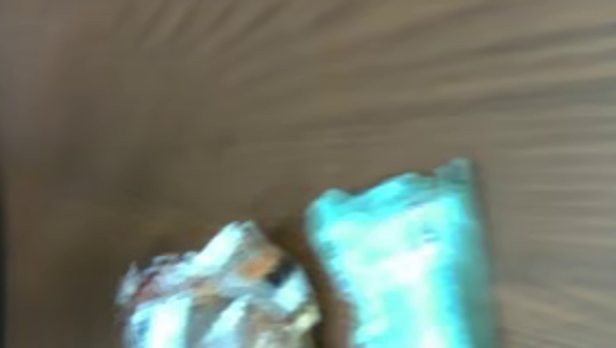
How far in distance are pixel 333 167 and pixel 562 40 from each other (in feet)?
0.440

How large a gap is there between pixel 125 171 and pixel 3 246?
0.163m

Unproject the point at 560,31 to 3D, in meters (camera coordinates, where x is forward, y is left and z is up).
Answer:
(0.283, -0.104, 0.059)

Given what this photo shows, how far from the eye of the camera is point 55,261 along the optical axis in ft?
1.769

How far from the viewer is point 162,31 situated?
45.1 centimetres

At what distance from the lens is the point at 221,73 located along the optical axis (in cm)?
41.9

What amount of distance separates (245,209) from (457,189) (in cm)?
14.4

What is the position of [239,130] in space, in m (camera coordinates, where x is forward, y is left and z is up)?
(0.411, 0.035, 0.024)

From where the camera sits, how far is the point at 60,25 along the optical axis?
0.520 meters

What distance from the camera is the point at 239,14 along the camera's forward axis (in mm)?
408

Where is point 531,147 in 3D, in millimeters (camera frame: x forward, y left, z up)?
(293, -96, 12)

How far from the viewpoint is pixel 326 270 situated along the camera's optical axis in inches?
14.61

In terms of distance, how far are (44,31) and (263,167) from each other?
222mm

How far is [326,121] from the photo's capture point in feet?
1.209

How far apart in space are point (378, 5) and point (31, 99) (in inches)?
11.96

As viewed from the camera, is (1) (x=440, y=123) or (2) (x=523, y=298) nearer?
(2) (x=523, y=298)

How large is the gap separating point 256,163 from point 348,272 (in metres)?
0.099

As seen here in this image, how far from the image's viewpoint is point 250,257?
37.7 centimetres

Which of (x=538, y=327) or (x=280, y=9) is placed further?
(x=280, y=9)

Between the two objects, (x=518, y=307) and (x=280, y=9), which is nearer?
(x=518, y=307)

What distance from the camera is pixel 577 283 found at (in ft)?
0.918

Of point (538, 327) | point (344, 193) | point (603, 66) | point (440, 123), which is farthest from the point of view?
point (344, 193)

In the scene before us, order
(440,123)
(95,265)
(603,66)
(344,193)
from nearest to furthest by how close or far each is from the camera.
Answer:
1. (603,66)
2. (440,123)
3. (344,193)
4. (95,265)
